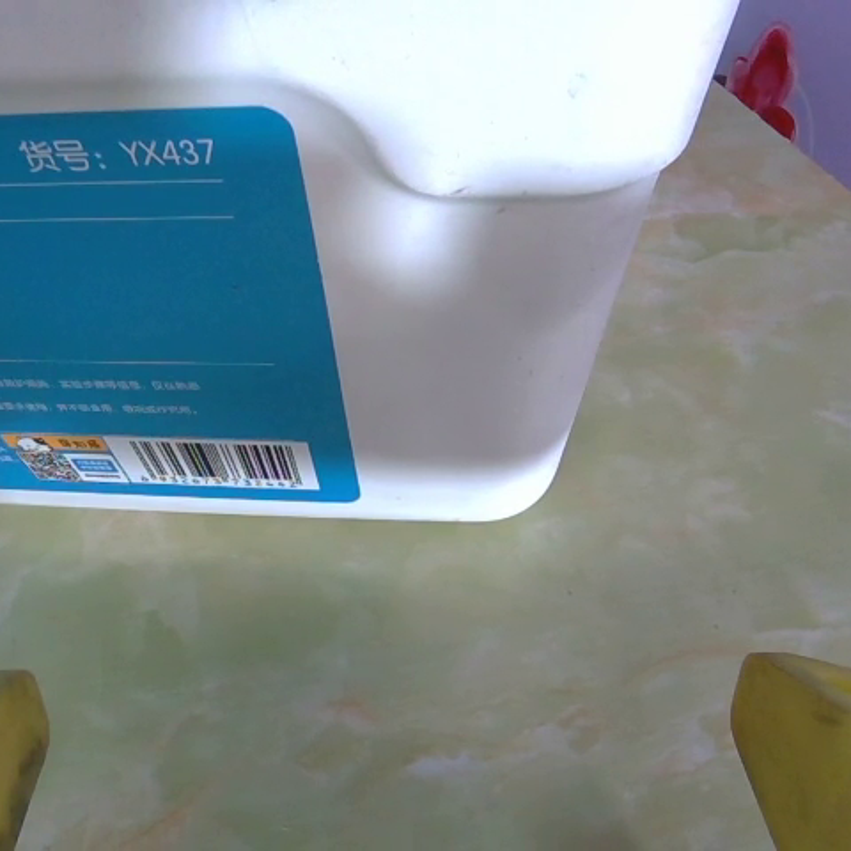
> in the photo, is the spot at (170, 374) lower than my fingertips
No.
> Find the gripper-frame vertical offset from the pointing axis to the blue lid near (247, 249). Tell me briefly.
Go 52 mm up.
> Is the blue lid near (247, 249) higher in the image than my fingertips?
Yes.
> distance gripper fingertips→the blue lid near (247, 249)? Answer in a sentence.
The gap between the jaw tips and the blue lid near (247, 249) is about 70 mm.
